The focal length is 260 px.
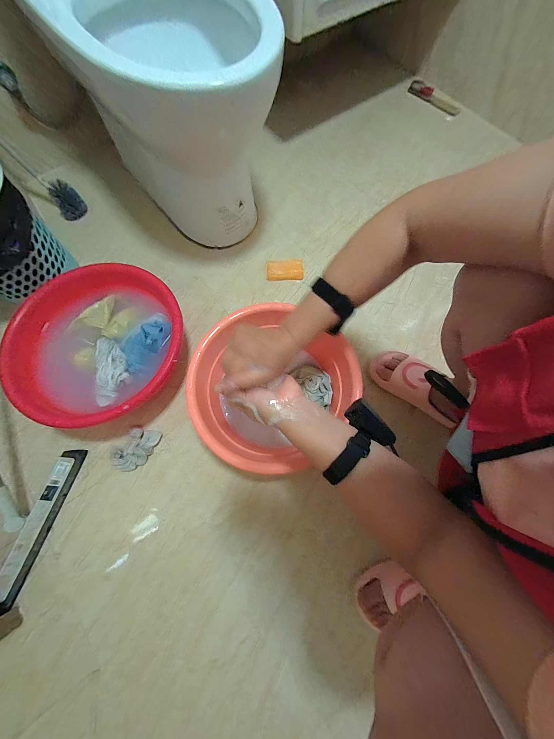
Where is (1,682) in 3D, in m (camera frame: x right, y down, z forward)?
(-0.487, 0.554, 0.453)

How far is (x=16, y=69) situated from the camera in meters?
0.654

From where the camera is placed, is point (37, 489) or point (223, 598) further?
point (37, 489)

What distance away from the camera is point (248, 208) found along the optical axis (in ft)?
2.356

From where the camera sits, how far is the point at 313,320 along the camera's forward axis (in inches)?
13.72

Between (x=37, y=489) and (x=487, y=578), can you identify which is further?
(x=37, y=489)

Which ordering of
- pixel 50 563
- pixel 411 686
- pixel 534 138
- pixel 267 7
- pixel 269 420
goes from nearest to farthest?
pixel 411 686 < pixel 269 420 < pixel 267 7 < pixel 50 563 < pixel 534 138

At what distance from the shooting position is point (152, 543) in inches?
20.46

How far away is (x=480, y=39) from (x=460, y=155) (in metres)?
0.373

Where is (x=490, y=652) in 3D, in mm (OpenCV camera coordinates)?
(154, 205, 185)

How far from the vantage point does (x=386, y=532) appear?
273mm

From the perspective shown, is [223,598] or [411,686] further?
[223,598]

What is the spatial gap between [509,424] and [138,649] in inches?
27.67

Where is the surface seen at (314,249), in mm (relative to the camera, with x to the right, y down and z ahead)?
(111, -352, 748)

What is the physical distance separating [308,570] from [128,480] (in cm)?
42.4

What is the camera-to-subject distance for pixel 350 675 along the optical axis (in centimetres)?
46.2

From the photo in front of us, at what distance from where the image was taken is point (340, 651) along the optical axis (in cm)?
47.0

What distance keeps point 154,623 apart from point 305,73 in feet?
5.391

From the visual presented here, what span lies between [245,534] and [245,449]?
7.39 inches

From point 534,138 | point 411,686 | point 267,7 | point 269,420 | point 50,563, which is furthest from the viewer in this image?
point 534,138

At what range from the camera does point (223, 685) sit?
0.453 metres

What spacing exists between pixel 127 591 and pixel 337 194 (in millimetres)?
1135

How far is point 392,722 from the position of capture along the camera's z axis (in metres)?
0.195
